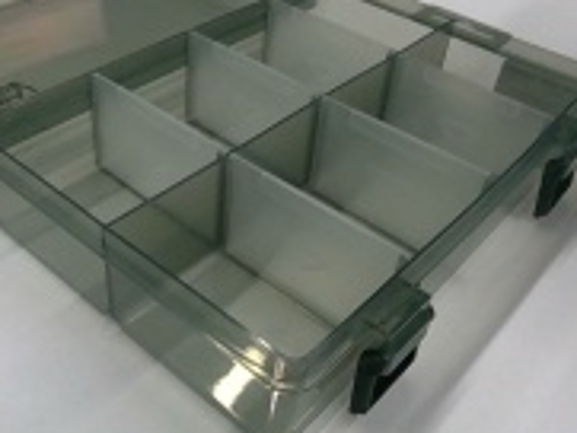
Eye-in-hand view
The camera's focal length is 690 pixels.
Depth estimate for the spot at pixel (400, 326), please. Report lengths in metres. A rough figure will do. About 0.18 m
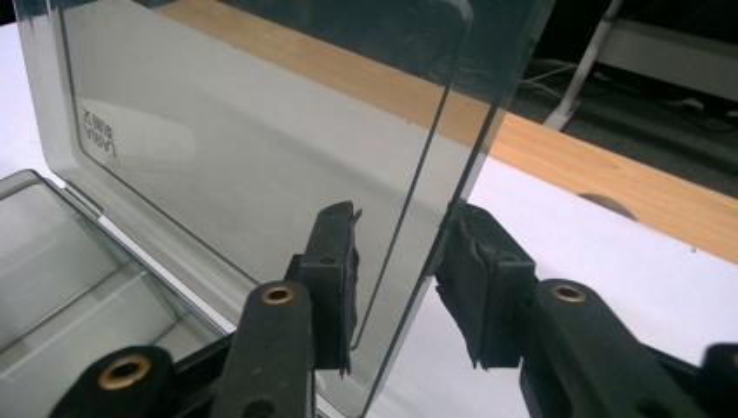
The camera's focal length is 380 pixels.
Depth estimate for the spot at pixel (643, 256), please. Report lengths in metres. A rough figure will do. About 0.22 m
